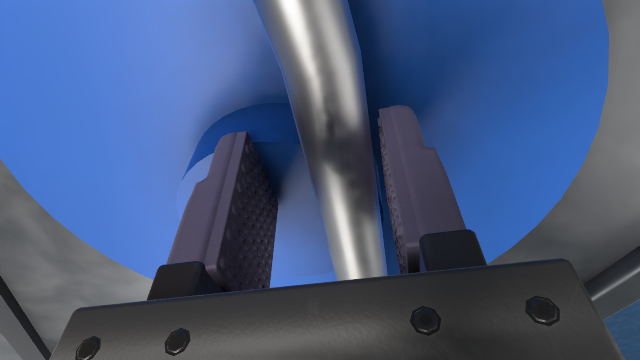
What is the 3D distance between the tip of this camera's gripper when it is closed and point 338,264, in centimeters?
4.1

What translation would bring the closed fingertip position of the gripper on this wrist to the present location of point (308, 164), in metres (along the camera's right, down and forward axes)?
(-0.004, 0.002, -0.017)

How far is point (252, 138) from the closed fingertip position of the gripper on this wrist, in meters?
0.026

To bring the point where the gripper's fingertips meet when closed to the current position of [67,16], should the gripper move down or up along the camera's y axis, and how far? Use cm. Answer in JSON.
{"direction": "up", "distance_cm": 4.7}

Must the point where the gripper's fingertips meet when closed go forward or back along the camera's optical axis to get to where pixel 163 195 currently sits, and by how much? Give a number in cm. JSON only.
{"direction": "forward", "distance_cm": 4.7}

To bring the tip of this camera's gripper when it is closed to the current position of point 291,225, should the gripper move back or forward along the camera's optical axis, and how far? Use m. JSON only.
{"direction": "forward", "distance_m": 0.022}

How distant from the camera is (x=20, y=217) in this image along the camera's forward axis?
0.234m

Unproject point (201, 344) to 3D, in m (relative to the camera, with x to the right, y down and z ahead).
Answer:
(-0.021, 0.029, 0.064)

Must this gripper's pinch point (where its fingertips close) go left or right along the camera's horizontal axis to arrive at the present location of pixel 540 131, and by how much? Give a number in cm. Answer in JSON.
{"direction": "right", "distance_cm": 8.8}

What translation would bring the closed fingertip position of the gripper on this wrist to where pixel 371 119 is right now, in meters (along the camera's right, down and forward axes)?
(0.019, -0.017, 0.013)

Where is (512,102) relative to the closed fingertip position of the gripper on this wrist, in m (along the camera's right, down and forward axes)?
(0.072, -0.023, 0.007)

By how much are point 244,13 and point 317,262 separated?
109 millimetres

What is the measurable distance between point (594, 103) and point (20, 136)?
9.15 inches

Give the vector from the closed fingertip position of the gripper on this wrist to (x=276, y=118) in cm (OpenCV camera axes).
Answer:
(-1.7, -1.6, 0.1)

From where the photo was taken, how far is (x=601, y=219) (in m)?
0.219

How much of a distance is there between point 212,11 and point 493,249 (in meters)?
0.181

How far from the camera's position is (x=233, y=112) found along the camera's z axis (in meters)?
0.143

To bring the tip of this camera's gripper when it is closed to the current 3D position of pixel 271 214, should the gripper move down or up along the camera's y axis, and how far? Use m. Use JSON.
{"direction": "down", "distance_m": 0.019}

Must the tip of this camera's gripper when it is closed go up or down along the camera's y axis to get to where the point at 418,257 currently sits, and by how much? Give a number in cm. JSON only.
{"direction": "down", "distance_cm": 2.4}

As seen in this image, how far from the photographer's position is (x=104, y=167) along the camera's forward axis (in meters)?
0.167
